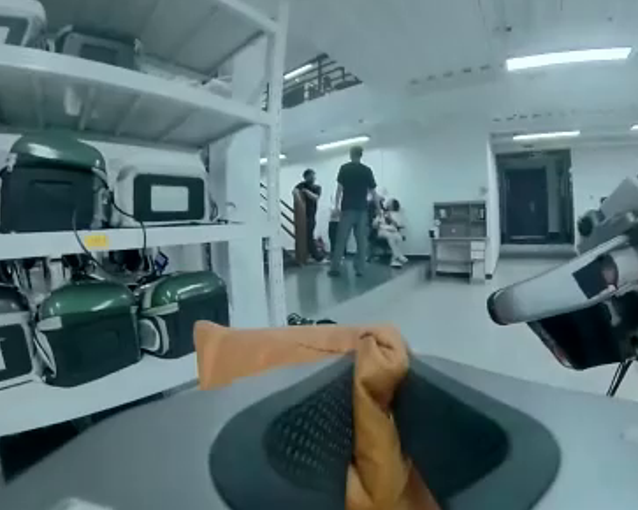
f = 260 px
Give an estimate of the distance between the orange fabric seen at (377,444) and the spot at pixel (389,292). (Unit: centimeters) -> around 318 centimeters
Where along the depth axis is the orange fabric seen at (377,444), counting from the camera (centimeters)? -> around 10 centimeters
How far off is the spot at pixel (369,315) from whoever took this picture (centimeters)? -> around 286 centimeters
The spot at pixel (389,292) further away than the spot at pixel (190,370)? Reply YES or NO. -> YES
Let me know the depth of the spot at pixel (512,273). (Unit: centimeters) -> around 377 centimeters
